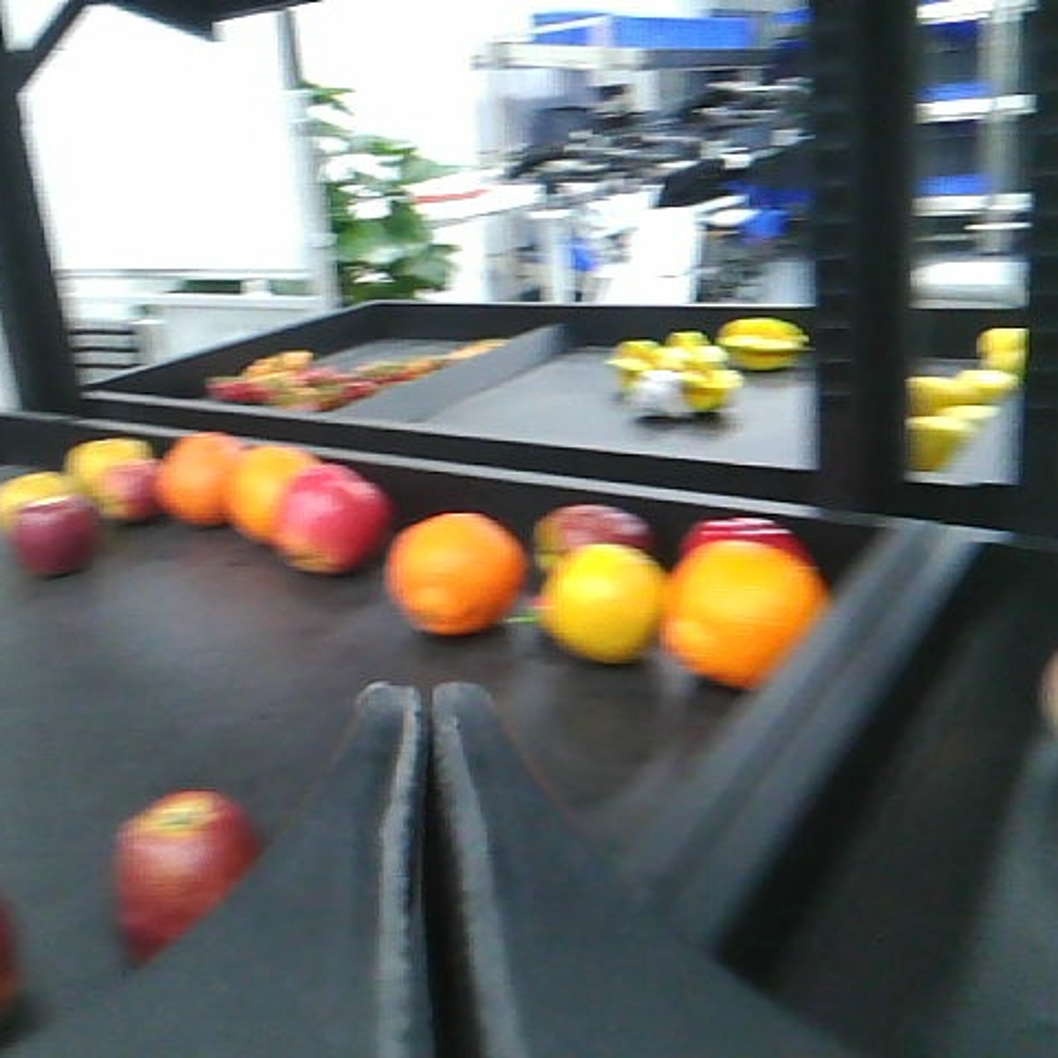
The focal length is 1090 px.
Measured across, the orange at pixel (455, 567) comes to 106 mm.
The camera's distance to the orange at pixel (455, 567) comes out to 793 mm.
